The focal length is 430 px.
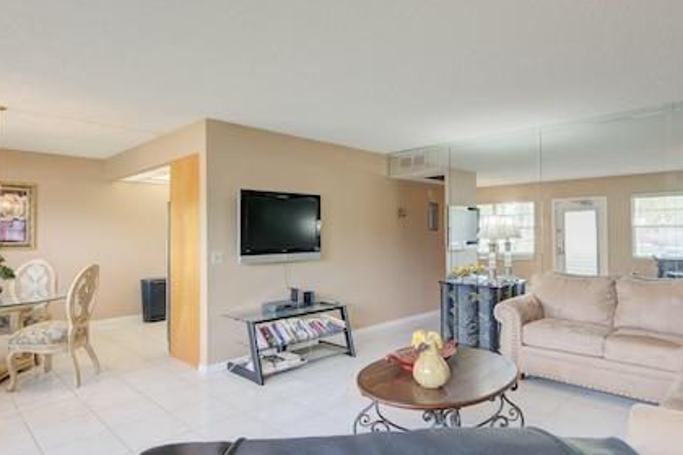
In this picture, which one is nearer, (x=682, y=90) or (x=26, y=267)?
(x=682, y=90)

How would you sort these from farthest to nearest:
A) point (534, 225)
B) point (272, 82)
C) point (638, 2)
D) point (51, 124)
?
point (534, 225), point (51, 124), point (272, 82), point (638, 2)

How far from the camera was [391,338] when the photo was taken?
5.35 meters

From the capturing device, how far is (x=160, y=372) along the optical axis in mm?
3996

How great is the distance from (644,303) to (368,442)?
13.4ft

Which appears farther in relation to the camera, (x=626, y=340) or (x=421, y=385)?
(x=626, y=340)

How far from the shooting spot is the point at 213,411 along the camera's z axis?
10.2ft

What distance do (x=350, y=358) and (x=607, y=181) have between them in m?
3.68

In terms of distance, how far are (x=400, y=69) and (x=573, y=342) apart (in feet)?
8.37

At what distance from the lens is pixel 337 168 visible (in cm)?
531

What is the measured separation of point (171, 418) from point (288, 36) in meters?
2.70

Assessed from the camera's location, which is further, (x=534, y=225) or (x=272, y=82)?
(x=534, y=225)

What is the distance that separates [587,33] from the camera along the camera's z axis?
2.54m

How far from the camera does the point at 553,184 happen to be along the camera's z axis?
5137 mm

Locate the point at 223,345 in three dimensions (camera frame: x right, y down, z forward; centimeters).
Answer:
(-117, 117, 411)

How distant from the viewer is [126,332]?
18.3 feet

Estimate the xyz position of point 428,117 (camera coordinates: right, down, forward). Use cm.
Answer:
(84, -107, 425)

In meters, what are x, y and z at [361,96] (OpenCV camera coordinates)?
(0.16, -1.08, 3.56)

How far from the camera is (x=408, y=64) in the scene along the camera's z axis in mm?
2920

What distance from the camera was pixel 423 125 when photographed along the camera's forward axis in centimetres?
456

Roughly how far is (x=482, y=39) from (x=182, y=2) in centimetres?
168

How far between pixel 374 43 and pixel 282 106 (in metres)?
1.35

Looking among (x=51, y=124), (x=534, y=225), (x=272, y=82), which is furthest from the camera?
(x=534, y=225)
